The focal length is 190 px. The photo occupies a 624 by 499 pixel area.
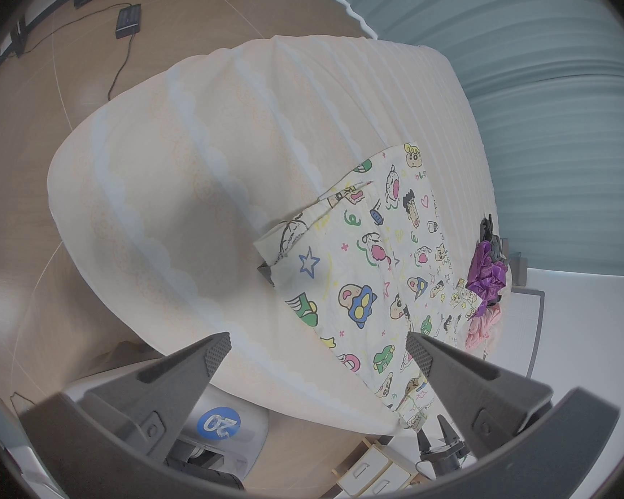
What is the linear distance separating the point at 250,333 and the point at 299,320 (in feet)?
0.157

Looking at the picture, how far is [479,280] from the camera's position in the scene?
49.3cm

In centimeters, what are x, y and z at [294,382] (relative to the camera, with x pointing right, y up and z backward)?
(-1.9, -14.2, -17.5)

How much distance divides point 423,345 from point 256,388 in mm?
165

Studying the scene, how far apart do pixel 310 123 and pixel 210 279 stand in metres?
0.180

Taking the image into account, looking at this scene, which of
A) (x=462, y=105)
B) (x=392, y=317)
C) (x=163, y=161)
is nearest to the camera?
(x=163, y=161)

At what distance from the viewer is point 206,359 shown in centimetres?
6.7

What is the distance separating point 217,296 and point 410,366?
1.130 ft

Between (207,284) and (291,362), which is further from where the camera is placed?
(291,362)

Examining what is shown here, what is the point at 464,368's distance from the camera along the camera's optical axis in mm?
45

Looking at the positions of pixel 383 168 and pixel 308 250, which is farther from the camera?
pixel 383 168

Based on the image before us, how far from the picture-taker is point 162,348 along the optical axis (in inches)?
4.68

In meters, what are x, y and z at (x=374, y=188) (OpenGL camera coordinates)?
(0.071, 0.069, -0.202)

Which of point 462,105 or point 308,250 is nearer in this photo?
point 308,250

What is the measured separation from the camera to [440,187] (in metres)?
0.347

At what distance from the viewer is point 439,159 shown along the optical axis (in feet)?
1.149

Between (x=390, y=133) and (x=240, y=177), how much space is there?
0.244m

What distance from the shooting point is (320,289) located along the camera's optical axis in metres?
0.167

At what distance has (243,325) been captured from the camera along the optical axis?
0.483 ft

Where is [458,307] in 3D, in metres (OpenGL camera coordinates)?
(0.404, -0.165, -0.424)

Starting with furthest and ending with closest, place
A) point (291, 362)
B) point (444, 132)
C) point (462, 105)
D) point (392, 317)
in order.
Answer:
1. point (462, 105)
2. point (444, 132)
3. point (392, 317)
4. point (291, 362)

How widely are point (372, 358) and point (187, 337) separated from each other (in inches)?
8.61

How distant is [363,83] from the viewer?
22.1 centimetres
